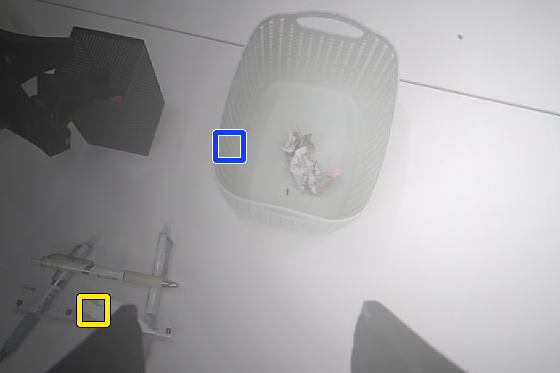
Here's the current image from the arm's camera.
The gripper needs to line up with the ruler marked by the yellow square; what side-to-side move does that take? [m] left: 0.147 metres
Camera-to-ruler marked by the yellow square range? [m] ~0.480 metres
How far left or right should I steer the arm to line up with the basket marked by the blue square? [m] left: 0.009 metres
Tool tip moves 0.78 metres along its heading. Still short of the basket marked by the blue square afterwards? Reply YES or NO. NO
